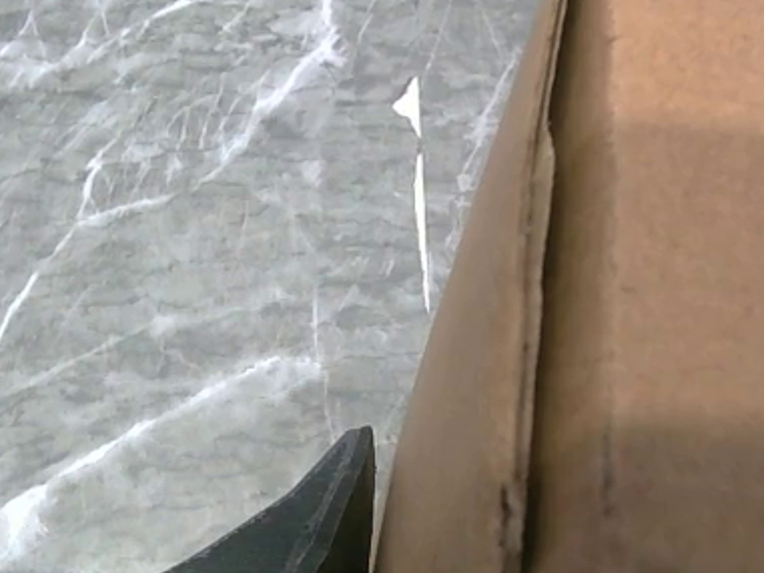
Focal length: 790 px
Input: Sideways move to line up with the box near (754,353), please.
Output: right 3.0 cm
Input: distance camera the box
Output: 5.9 cm
